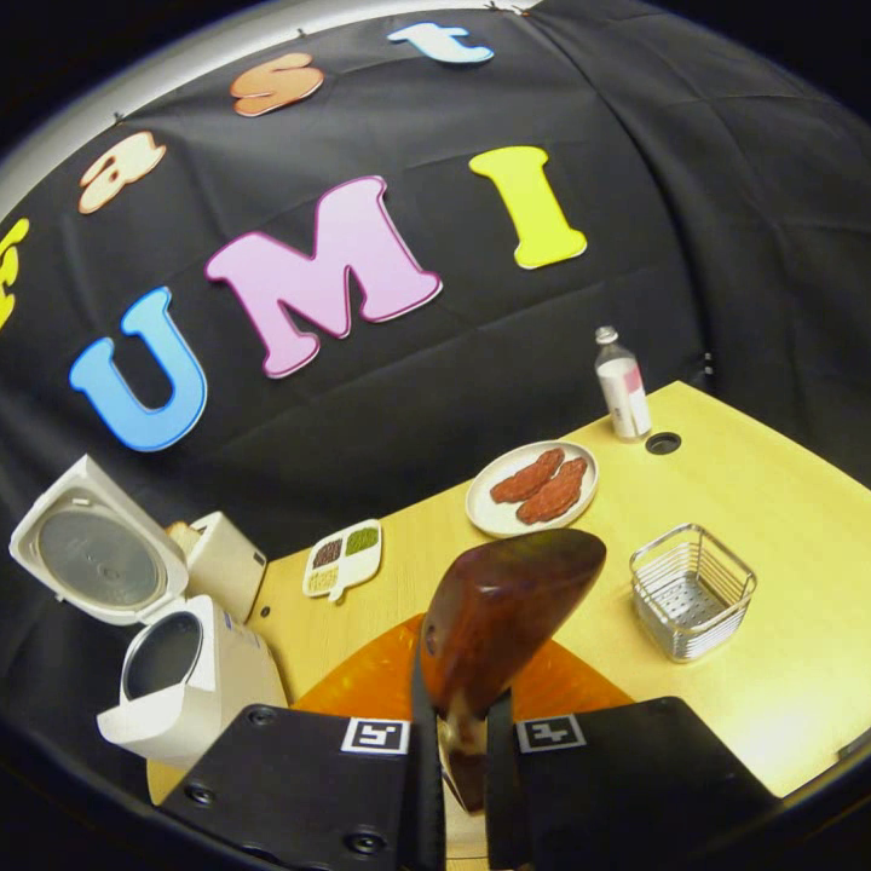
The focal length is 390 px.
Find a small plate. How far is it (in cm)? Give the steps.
Position in the image: (495, 518)
Endpoints: (466, 501), (597, 475)
Apparent span = √((597 − 466)² + (501 − 475)²) = 134 px
Physical span ≈ 20.9 cm
Distance from the camera = focal length × physical span / apparent span = 390 × 20.9 / 134 = 60.8 cm
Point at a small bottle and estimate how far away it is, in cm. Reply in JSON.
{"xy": [618, 370], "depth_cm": 51.7}
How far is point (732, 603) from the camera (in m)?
0.261
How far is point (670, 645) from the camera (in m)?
0.248
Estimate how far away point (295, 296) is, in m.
0.598
